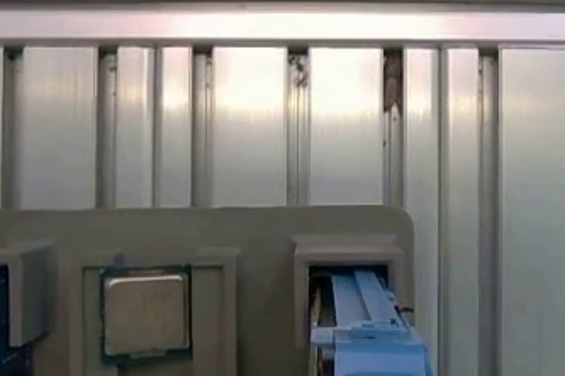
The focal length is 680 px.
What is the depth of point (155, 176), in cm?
28.2
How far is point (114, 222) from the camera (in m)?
0.272
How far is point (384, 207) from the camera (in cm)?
27.3
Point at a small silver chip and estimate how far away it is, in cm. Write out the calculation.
Location: (146, 304)
Opposite edges: (104, 316), (187, 313)
Size in pixels = √((187 − 104)² + (316 − 313)²) = 83 px
Physical size ≈ 3.2 cm
Depth = focal length × physical size ÷ size in pixels = 680 × 3.2 ÷ 83 = 26.2 cm
